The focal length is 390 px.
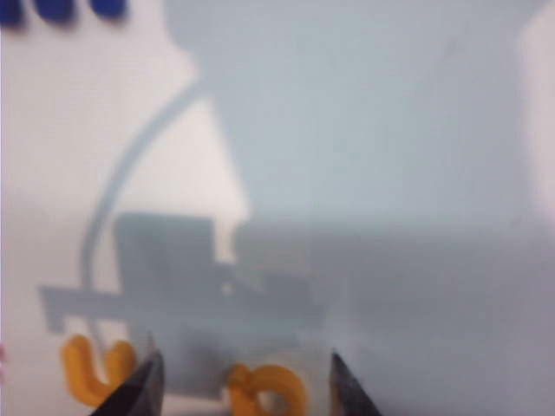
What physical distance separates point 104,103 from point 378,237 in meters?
0.077

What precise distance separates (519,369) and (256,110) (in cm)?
10.0

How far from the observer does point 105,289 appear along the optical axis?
120 mm

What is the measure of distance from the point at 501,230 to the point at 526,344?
35 mm

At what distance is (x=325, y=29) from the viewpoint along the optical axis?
86 millimetres

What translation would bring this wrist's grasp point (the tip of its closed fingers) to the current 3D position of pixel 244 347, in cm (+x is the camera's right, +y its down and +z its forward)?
(-0.3, 0.6, 2.4)

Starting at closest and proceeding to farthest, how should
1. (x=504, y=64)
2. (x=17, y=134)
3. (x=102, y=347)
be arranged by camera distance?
(x=504, y=64)
(x=17, y=134)
(x=102, y=347)

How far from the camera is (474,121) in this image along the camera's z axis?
0.089 metres

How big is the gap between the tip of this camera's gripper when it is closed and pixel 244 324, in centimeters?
2.2

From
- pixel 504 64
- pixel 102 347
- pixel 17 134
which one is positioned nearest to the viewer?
pixel 504 64

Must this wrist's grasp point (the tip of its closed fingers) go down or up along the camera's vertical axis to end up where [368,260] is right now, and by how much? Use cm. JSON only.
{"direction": "up", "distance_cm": 2.3}

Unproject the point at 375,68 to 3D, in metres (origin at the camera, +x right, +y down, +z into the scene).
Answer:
(0.021, -0.031, 0.087)

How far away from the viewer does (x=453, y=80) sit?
0.086 meters

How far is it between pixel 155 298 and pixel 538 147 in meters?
0.108

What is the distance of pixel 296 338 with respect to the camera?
0.116 m

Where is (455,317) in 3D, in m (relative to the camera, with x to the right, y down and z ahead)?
(0.046, 0.030, 0.106)

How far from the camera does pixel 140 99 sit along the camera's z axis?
0.098m

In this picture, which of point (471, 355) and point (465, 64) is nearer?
point (465, 64)

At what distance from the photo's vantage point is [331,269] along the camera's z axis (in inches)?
4.21

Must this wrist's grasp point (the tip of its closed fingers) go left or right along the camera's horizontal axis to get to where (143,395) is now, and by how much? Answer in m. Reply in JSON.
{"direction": "left", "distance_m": 0.019}

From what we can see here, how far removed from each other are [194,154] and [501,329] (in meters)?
0.093

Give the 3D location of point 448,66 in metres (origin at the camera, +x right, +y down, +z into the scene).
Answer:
(0.036, -0.030, 0.085)

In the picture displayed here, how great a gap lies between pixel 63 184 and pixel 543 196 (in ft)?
0.402

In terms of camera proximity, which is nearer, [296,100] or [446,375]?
[296,100]

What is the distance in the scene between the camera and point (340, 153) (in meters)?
0.096

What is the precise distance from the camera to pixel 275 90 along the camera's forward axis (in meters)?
0.092
